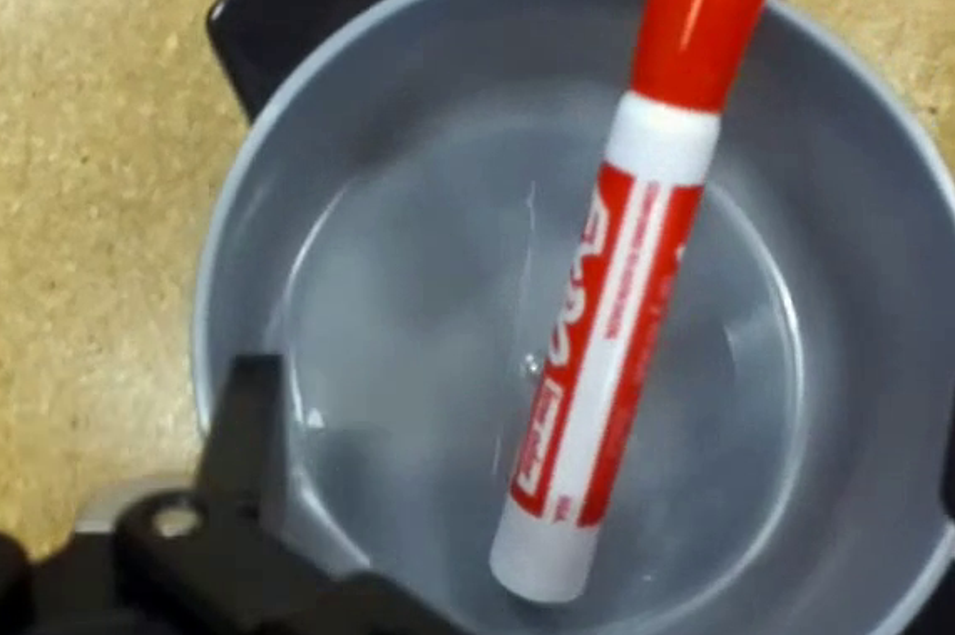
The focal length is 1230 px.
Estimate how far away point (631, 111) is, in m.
0.19
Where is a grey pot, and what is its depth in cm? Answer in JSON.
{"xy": [890, 316], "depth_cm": 22.2}
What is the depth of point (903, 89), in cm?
25.8
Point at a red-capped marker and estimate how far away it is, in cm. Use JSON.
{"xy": [631, 263], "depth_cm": 19.5}
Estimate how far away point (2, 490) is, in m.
0.24
